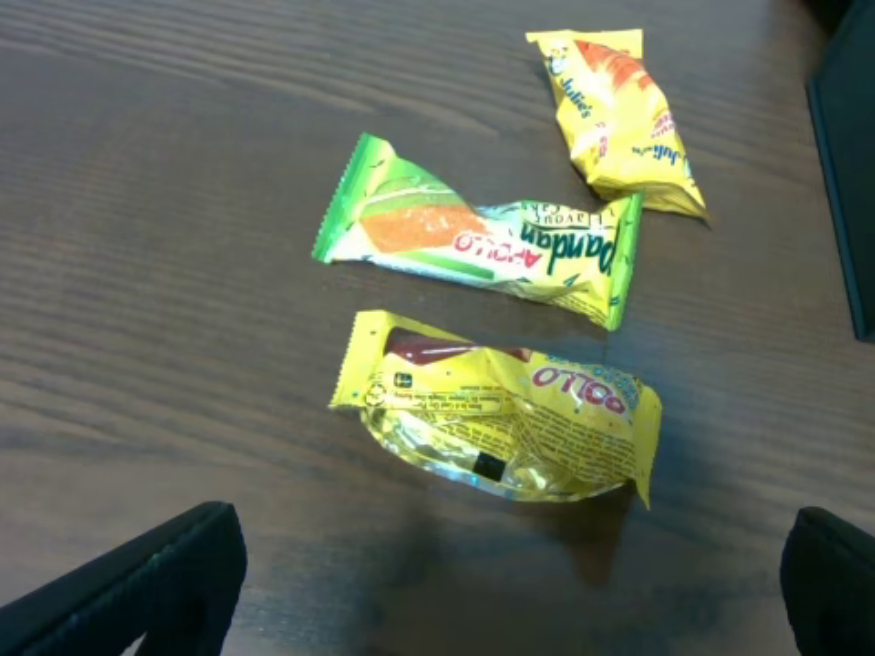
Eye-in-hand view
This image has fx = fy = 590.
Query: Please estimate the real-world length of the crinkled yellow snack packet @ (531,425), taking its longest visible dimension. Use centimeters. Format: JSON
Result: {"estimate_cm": 10.3}
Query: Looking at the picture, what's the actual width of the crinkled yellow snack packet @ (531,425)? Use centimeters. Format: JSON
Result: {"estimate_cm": 4.7}
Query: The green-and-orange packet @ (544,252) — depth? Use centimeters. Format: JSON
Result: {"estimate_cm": 22.4}
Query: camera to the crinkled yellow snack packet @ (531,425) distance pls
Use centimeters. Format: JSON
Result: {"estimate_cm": 18.4}
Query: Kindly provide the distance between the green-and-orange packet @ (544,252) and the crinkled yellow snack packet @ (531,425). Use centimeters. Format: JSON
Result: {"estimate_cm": 7.1}
